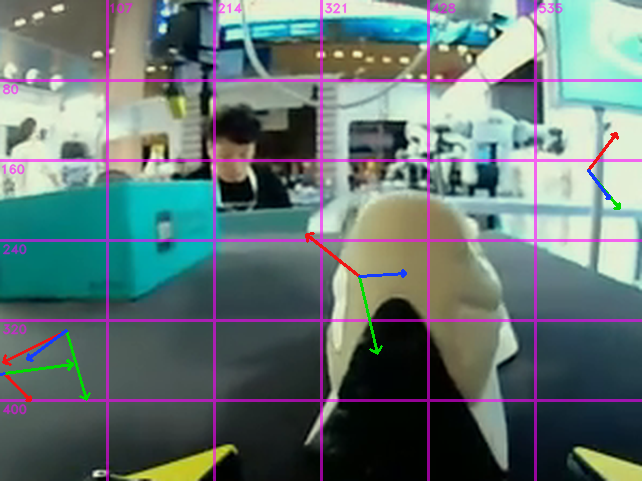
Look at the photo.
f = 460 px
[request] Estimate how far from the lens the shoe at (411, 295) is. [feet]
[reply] 0.5 feet.
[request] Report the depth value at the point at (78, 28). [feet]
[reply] 19.7 feet.
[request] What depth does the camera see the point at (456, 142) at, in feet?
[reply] 10.1 feet.
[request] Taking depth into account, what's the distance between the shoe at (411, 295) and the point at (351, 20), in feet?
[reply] 24.3 feet.
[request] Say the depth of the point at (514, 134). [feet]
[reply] 9.9 feet.
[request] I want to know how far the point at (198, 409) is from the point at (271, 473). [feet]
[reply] 0.3 feet.
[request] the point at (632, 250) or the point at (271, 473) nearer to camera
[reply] The point at (271, 473).
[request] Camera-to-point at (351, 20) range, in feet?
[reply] 21.9 feet.
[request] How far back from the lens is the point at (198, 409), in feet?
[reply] 0.8 feet.
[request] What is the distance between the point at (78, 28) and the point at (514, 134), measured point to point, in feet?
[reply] 21.9 feet.
